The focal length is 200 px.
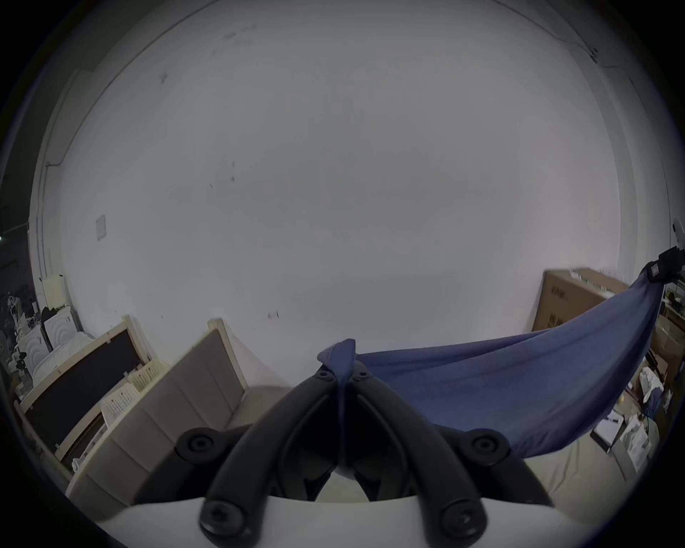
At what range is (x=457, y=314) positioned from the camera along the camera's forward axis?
2.377ft

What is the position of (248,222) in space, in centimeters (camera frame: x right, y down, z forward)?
(-33.6, -18.9, 66.0)

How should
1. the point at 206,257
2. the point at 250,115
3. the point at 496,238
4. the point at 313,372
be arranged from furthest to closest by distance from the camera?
the point at 313,372
the point at 206,257
the point at 496,238
the point at 250,115

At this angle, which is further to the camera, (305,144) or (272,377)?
(272,377)

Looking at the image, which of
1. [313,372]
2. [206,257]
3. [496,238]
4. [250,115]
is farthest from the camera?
[313,372]

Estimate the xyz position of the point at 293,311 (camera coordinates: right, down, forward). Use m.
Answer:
(-0.186, 0.139, 0.747)

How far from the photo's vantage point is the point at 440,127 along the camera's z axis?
0.536m

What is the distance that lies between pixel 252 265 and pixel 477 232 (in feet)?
2.764

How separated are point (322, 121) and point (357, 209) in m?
0.335

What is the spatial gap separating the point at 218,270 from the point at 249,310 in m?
0.202

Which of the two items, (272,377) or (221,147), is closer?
(221,147)

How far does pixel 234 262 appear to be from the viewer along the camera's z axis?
0.703m

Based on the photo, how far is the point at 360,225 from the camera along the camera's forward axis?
2.136 ft

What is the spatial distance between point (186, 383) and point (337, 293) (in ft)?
2.080

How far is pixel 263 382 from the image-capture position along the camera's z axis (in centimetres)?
85.8

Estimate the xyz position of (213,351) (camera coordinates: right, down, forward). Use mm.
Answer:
(-519, 310, 673)

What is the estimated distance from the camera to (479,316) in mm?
725

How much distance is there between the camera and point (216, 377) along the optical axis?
2.105 ft

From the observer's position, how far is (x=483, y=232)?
63.1cm

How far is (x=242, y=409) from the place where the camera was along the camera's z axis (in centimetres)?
69.6

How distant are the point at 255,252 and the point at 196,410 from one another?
2.047 feet

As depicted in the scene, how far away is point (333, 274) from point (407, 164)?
45.3 cm

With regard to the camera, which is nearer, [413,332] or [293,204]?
[293,204]
